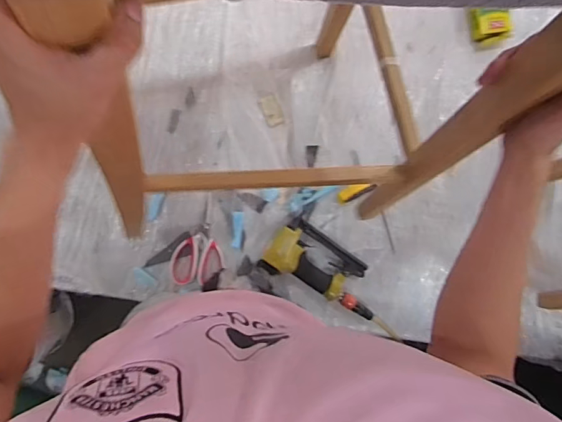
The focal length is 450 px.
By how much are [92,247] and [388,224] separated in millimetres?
593

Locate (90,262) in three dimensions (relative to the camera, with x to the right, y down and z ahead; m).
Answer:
(-0.361, 0.098, 0.845)

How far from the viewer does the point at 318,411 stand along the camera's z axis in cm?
25.3

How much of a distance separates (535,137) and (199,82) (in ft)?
2.064

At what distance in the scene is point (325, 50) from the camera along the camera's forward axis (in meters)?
0.922

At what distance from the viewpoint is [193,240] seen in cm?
86.5

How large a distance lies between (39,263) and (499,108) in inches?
17.08

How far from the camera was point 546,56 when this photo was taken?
37.3cm

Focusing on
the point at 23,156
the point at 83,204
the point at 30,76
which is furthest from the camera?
the point at 83,204

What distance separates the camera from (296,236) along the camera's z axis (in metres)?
0.874

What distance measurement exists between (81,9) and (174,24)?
2.290ft

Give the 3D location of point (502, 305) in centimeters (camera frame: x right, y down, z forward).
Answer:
(22.8, 9.8, 46.0)

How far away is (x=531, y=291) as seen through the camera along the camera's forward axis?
981mm

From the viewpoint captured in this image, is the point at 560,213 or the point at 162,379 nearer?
the point at 162,379

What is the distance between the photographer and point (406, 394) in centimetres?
27.4

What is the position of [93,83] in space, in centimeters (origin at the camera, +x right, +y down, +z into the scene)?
(-11.2, -7.6, 26.8)

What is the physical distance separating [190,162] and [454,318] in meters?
0.579

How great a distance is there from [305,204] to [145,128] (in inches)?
13.97

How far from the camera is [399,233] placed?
3.106ft

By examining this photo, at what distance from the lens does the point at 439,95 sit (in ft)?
3.181

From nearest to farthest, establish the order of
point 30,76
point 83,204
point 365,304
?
1. point 30,76
2. point 83,204
3. point 365,304

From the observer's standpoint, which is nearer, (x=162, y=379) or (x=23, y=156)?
(x=162, y=379)
